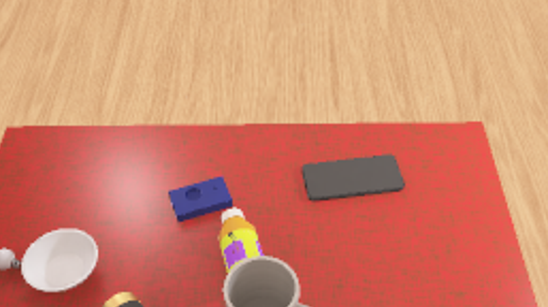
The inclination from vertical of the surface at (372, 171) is 90°.
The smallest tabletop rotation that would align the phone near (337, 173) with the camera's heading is 83°.
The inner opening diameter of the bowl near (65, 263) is 8.8 cm.
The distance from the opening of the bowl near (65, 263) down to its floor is 2.4 cm.
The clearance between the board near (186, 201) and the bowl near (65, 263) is 11.4 cm.
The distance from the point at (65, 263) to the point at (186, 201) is 18.0 cm.
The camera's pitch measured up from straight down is 43°.
